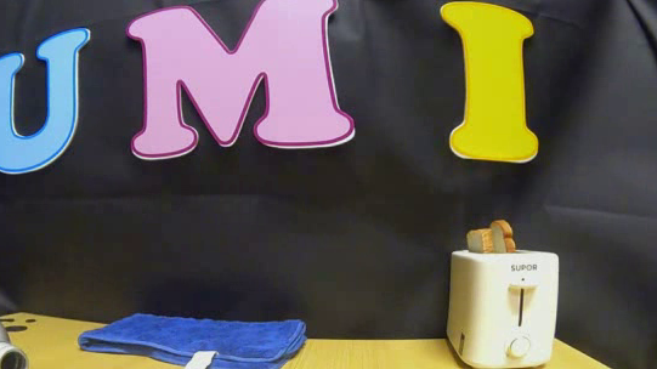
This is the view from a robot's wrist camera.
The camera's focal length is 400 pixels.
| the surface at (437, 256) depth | 0.610 m |
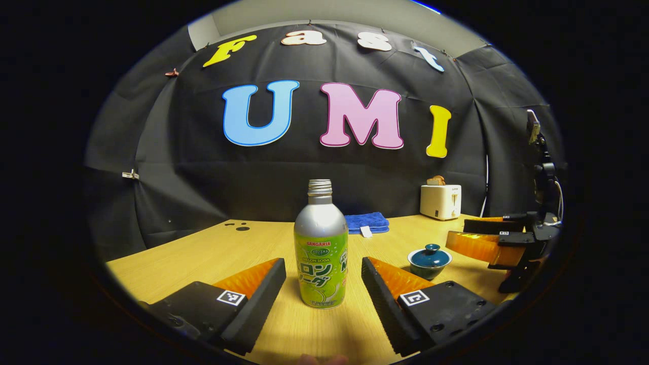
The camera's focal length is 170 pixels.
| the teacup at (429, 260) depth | 0.198 m |
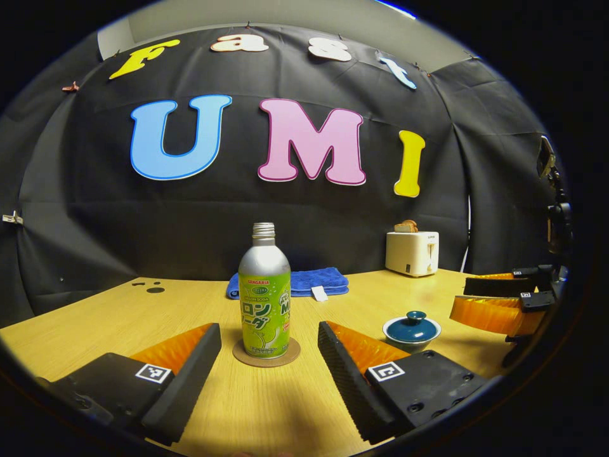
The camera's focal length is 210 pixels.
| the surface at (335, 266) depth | 0.671 m |
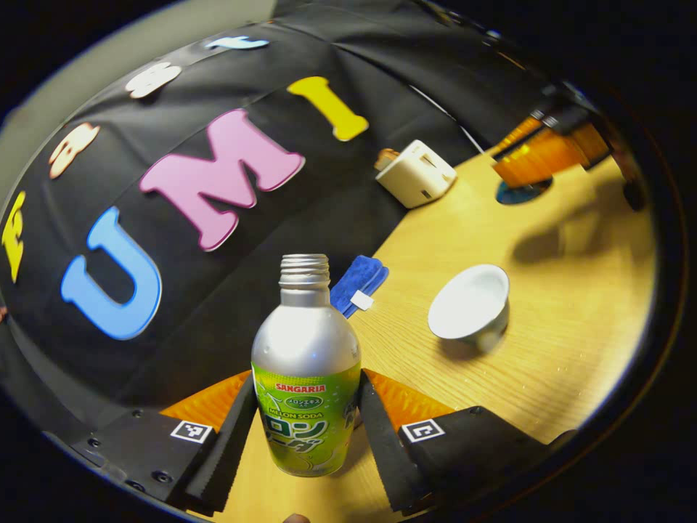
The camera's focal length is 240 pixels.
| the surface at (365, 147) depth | 0.642 m |
